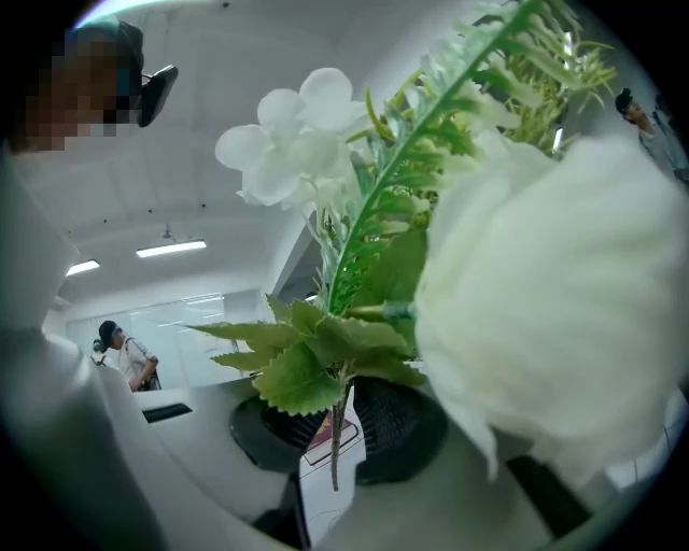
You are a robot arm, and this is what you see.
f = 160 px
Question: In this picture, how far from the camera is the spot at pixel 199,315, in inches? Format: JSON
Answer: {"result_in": 102.7}

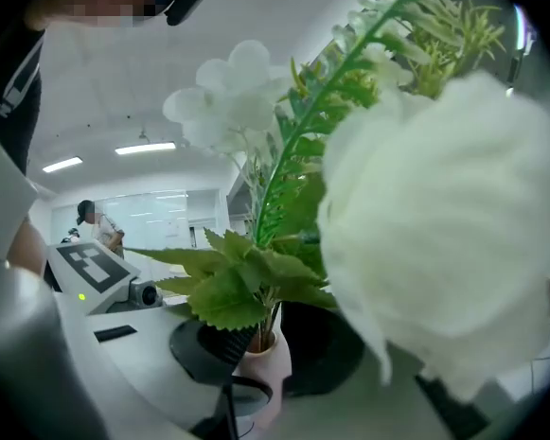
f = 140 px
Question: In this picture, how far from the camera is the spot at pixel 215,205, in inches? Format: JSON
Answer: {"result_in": 139.5}

